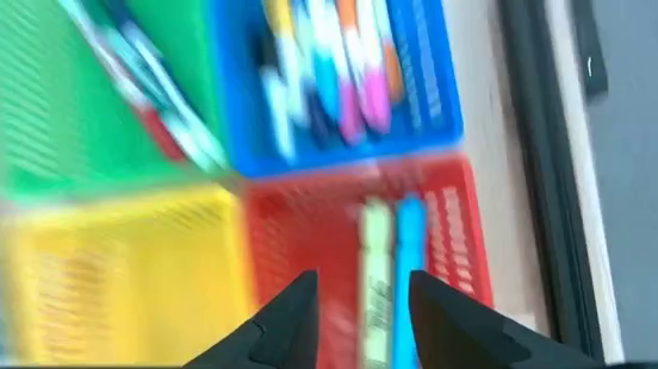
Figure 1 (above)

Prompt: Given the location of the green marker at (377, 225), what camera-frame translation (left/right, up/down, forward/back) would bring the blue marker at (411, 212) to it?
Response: left: 19 mm, then down: 7 mm, then forward: 2 mm

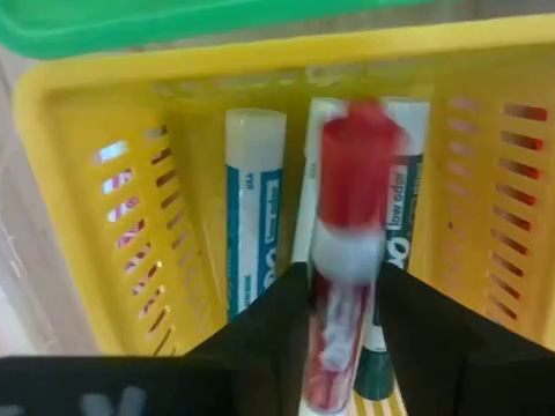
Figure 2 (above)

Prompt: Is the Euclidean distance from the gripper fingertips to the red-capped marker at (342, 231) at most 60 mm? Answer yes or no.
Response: yes

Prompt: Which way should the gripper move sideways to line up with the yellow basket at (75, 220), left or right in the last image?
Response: left

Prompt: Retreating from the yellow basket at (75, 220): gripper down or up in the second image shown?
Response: down

